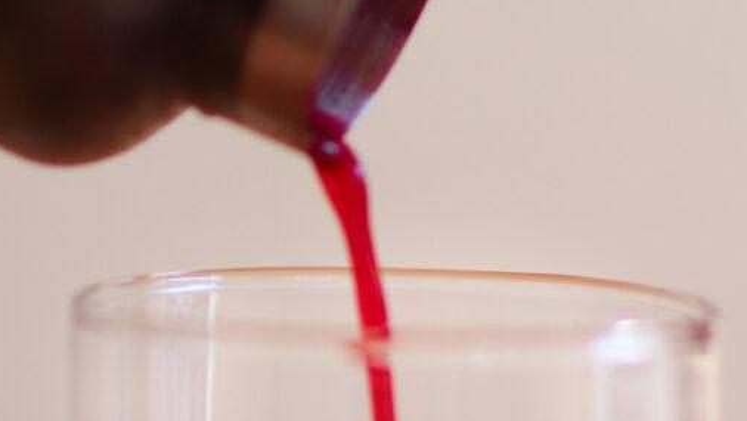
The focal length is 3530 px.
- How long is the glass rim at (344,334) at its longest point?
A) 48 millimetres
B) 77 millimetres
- B) 77 millimetres
